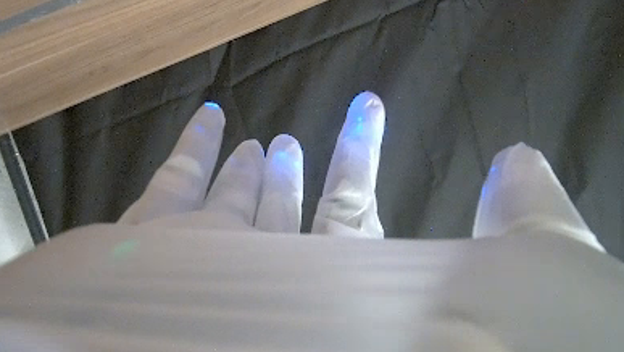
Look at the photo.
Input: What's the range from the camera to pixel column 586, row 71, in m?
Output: Roughly 0.663 metres
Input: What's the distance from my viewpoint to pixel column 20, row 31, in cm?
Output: Roughly 34.9 centimetres
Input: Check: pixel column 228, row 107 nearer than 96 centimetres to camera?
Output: Yes
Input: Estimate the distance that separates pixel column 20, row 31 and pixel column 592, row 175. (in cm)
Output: Roughly 87.7 centimetres
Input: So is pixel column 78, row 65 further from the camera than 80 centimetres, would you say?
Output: No
